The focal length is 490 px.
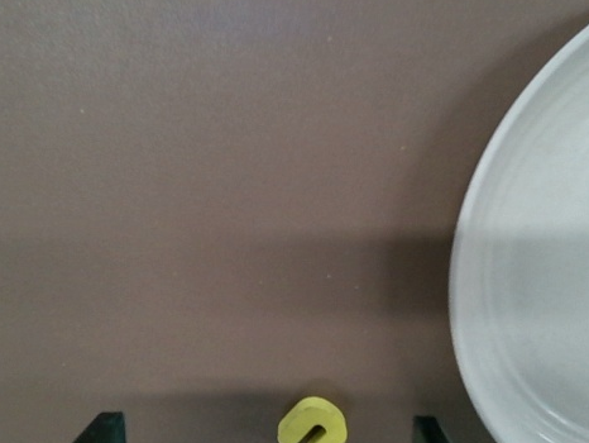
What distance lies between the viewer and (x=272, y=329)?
0.615 feet

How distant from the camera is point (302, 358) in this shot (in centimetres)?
18.9

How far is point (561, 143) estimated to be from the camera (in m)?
0.169

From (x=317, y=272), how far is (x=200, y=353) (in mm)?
57

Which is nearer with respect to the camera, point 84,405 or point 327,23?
point 327,23

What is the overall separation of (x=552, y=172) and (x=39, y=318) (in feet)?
0.654

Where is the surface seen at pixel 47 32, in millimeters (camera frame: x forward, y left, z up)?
(174, 86, 65)

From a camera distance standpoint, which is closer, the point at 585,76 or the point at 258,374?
the point at 585,76

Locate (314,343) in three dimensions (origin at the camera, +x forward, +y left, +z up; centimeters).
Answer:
(18.8, -0.8, -4.8)

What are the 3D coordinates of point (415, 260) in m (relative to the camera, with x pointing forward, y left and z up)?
(0.181, -0.045, -0.015)

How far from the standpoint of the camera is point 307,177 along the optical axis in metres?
0.179

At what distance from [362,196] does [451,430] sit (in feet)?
0.336

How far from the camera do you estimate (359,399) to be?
191 mm

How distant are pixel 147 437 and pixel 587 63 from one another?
21.2 centimetres

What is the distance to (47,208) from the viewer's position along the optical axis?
0.183 meters

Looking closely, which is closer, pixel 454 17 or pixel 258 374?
pixel 454 17

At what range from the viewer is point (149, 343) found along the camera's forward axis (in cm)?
19.0

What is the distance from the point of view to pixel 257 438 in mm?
195

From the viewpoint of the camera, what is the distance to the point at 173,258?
0.606 ft

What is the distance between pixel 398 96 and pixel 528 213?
2.46 inches

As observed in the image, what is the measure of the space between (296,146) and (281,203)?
0.021 metres
